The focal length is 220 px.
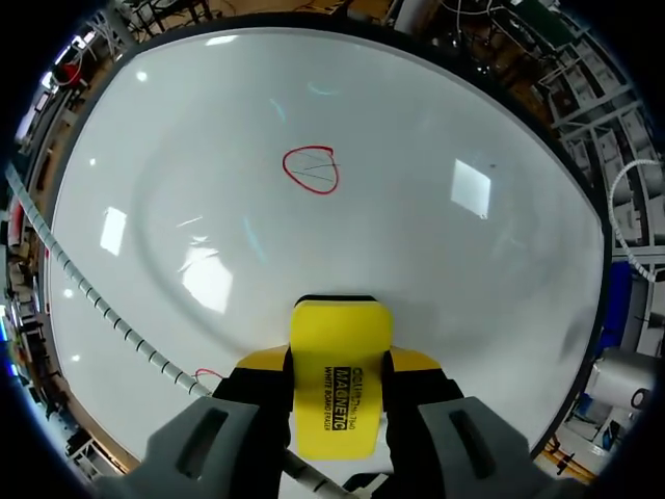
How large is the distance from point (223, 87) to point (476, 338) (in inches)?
10.98

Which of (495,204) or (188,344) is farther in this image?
(495,204)

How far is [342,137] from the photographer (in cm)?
12.7

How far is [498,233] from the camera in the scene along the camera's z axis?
13.5cm

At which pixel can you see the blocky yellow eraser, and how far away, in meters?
[342, 333], 0.094 meters

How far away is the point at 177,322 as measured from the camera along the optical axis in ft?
0.38

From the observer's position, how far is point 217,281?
0.388ft

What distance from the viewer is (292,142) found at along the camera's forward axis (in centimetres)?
12.4

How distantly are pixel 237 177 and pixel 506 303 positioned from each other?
21.7 centimetres

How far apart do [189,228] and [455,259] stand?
176mm

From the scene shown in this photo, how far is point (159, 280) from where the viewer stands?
11.4 centimetres

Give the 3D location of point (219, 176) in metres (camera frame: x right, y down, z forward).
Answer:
(-0.076, -0.050, 0.120)

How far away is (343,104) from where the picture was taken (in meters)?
0.13

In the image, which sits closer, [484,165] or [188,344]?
[188,344]

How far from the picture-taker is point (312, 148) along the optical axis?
0.410ft

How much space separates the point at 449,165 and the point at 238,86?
0.17 meters

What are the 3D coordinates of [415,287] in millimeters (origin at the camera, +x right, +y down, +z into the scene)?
(47, 20, 128)
